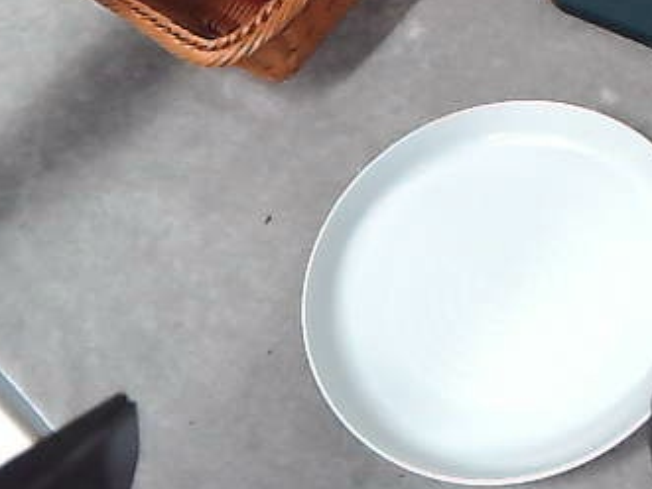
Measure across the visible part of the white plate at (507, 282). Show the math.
Physical span ≈ 18.3 cm
Edges: (377, 453), (633, 133)
Apparent span = √((633 - 377)² + (453 - 133)²) = 410 px
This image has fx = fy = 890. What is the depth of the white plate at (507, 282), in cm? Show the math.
Distance = focal length × physical span / apparent span = 890 × 18.3 / 410 = 39.7 cm
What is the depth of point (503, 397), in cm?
37.9
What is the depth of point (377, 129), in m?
0.482
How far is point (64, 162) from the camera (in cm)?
55.5
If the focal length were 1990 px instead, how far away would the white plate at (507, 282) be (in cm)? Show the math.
Distance = focal length × physical span / apparent span = 1990 × 18.3 / 410 = 88.8 cm
